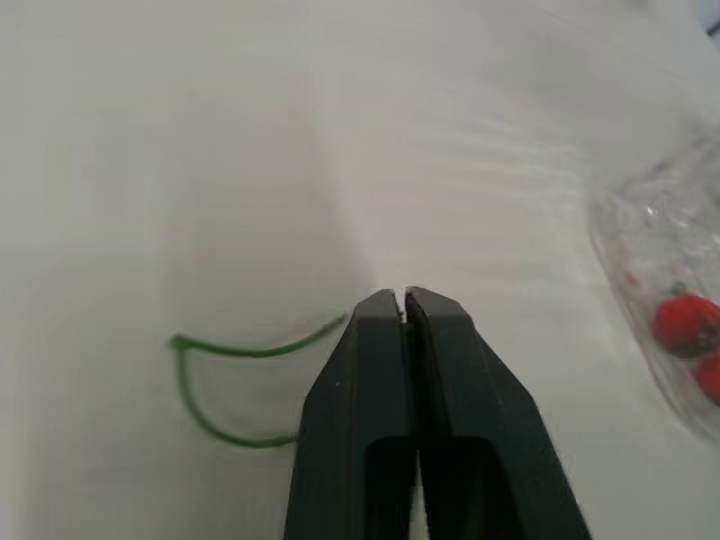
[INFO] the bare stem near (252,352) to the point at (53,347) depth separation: 2.0 cm
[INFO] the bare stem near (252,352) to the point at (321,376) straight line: 5.0 cm
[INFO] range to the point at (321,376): 7.0 cm
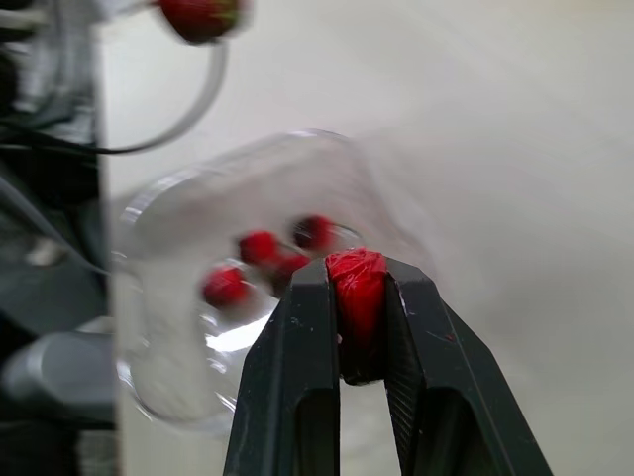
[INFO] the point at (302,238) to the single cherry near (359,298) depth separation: 21.1 cm
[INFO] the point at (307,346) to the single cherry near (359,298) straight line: 1.9 cm
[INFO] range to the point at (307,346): 6.3 cm
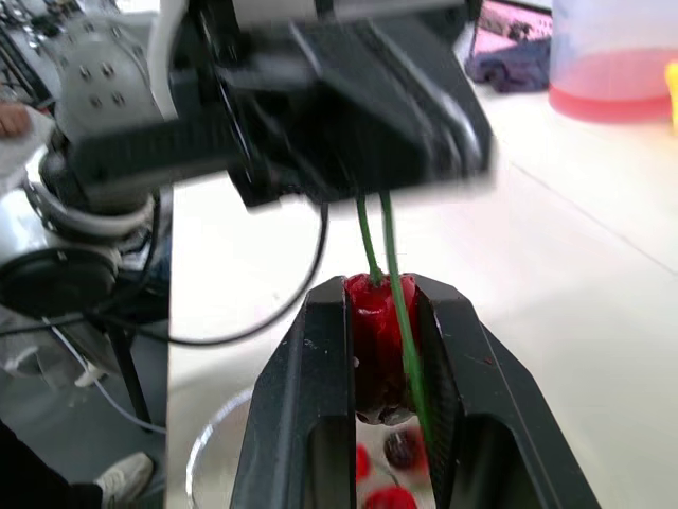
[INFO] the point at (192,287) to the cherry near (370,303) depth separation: 36.6 cm
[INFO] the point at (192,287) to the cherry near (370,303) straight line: 40.1 cm
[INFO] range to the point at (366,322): 7.7 cm
